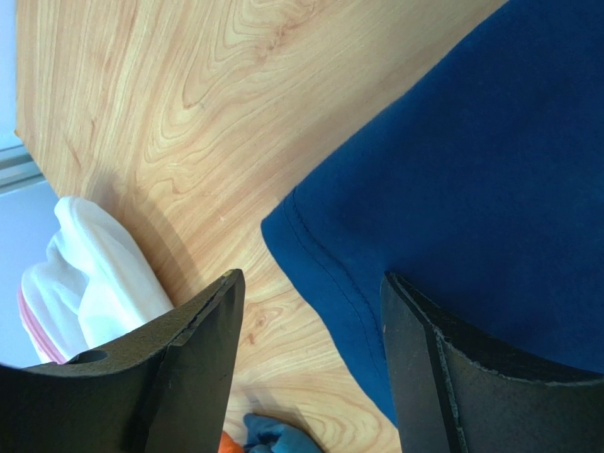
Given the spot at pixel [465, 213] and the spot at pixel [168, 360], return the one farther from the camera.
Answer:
the spot at pixel [465, 213]
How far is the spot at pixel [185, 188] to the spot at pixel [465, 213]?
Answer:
0.157 m
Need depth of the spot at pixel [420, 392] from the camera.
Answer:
0.092 m
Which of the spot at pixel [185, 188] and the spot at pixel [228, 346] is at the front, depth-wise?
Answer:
the spot at pixel [228, 346]
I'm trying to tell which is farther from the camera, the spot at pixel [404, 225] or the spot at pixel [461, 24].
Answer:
the spot at pixel [404, 225]
